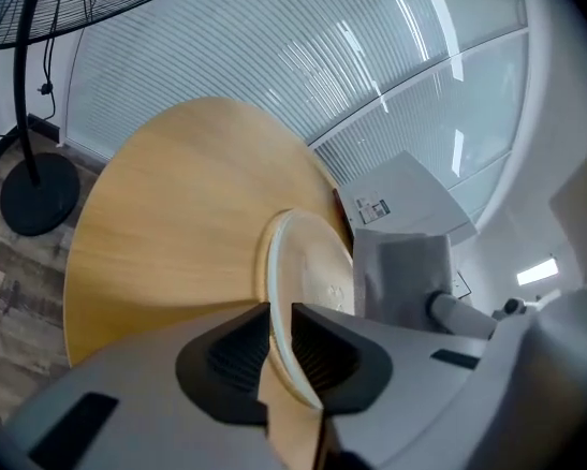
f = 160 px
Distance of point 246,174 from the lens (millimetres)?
170 mm.
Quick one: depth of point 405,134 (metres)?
0.681 m.
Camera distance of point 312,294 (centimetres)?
15.9 cm.
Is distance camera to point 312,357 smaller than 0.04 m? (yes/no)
No.
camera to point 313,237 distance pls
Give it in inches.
8.4 in.
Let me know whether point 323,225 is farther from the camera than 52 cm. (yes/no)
No.
